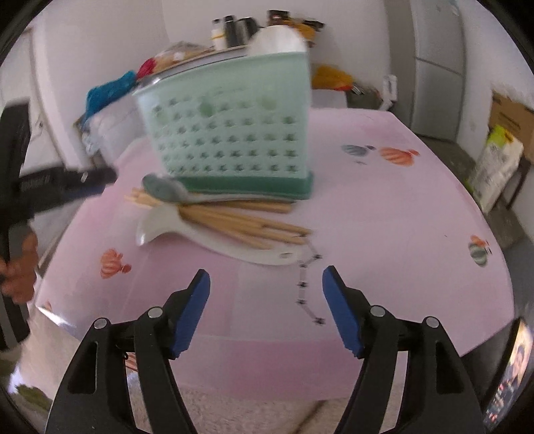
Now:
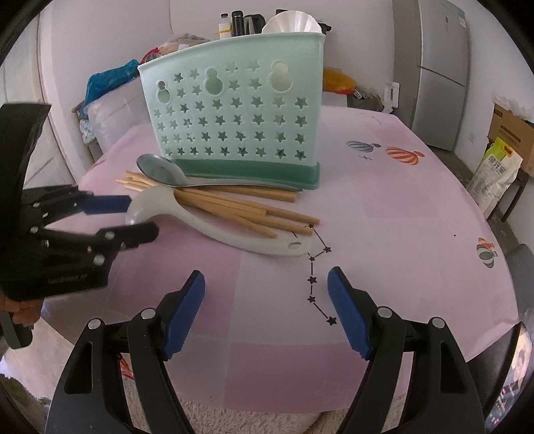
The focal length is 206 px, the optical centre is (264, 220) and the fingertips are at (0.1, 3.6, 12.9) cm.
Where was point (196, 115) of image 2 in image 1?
[192, 137]
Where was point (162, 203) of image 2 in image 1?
[168, 221]
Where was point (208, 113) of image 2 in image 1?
[203, 134]
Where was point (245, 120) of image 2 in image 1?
[238, 139]
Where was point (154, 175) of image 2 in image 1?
[158, 194]
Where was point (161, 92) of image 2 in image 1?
[158, 116]
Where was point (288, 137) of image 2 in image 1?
[279, 153]
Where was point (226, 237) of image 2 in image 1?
[225, 250]
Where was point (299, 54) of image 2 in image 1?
[285, 74]
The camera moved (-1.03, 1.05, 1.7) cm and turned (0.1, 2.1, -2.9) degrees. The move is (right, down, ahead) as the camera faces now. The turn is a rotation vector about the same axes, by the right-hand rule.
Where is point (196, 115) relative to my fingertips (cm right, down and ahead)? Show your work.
Same point in image 1: (192, 137)
Lens distortion: too large to triangulate
Estimated depth ≈ 16.8 cm
Right of the camera ≈ -6.5 cm
Down from the camera ≈ -9.9 cm
From the fingertips = (right, down, depth) - fingertips = (-6.5, -9.9, 16.8) - (0.1, 3.6, 12.9) = (-6.6, -13.5, 3.9) cm
Between the fingers? no
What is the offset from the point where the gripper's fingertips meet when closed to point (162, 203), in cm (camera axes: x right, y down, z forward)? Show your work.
Same point in image 1: (168, 221)
Lens distortion: too large to triangulate
Estimated depth ≈ 15.7 cm
Right of the camera ≈ -8.6 cm
Down from the camera ≈ -1.5 cm
From the fingertips = (right, down, depth) - fingertips = (-8.6, -1.5, 15.7) - (0.1, 3.6, 12.9) = (-8.7, -5.1, 2.8) cm
Between the fingers? no
